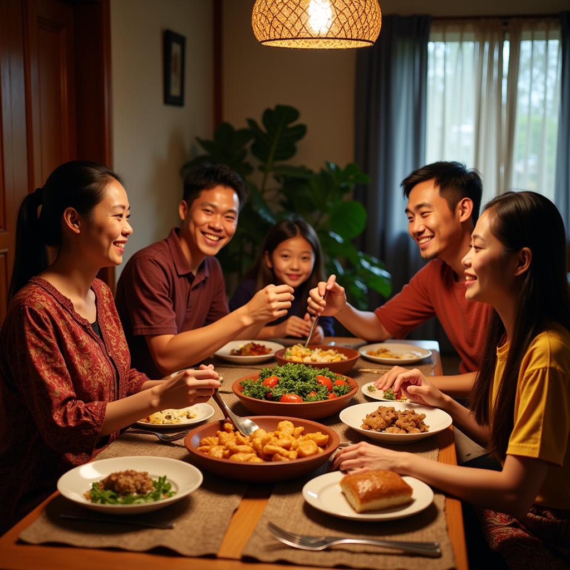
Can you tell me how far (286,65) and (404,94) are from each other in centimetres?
101

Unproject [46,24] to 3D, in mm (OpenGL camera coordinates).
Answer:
(-1185, 1293, -3311)

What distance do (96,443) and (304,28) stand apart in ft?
4.34

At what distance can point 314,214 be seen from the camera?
18.7 ft

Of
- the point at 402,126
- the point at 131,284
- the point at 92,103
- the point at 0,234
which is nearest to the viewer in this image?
the point at 131,284

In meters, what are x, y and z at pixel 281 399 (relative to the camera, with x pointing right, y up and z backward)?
(-0.01, -0.31, -1.77)

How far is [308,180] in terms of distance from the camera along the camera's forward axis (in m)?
5.18

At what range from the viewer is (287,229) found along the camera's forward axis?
3.21 metres

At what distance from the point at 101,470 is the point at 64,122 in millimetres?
2608

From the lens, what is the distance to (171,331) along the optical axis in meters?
2.44

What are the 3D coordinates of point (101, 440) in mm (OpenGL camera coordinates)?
(-490, -414, -1779)

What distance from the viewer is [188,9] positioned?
4895mm

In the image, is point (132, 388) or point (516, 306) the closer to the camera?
point (516, 306)

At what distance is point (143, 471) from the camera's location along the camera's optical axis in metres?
1.39

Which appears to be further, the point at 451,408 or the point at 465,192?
the point at 465,192

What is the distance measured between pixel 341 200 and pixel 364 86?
974 millimetres

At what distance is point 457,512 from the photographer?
1.29m

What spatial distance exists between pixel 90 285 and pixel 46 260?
140 mm

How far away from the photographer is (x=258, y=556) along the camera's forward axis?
44.1 inches

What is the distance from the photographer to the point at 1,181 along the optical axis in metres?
2.99

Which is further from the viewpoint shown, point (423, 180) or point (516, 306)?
point (423, 180)

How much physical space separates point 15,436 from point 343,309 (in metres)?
1.40

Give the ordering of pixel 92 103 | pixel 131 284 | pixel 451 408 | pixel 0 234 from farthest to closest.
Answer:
pixel 92 103 → pixel 0 234 → pixel 131 284 → pixel 451 408
